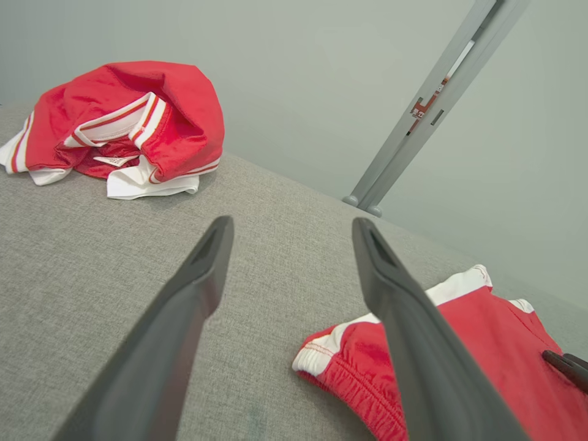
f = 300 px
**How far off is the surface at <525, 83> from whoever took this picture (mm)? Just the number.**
557

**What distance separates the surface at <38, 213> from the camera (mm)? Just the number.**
209

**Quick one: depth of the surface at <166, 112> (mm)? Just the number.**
271

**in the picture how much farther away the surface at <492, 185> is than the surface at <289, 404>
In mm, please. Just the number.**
497

